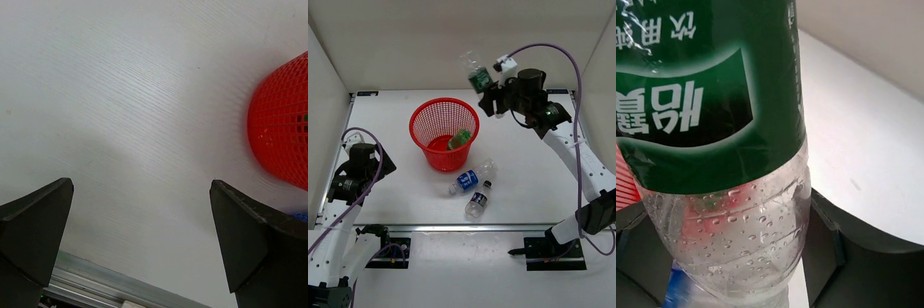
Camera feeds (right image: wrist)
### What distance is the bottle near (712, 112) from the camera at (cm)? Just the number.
7.1

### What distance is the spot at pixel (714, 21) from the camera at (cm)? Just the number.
6.3

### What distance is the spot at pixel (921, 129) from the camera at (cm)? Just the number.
56.5

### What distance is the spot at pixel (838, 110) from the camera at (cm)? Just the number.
57.5

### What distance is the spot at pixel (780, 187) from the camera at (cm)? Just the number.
9.1

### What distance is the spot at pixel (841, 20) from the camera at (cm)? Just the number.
60.2

